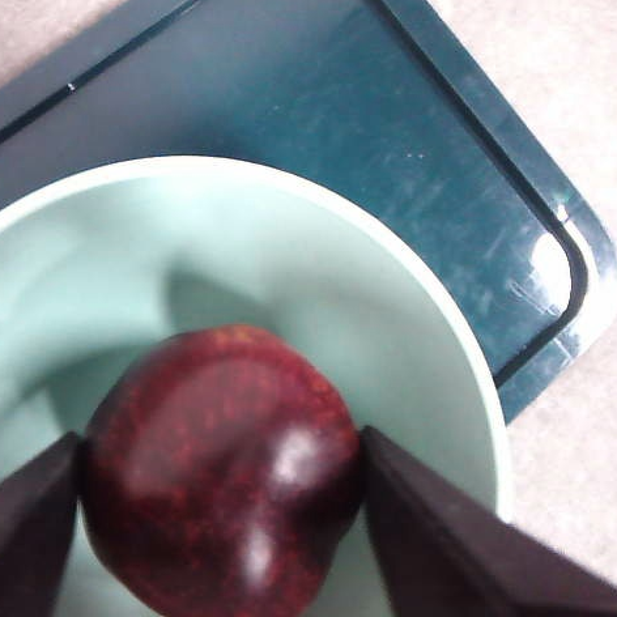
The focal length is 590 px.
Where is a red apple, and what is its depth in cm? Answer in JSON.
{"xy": [222, 459], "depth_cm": 9.7}
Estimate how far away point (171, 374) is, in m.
0.107
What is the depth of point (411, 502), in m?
0.093
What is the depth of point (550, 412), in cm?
18.1
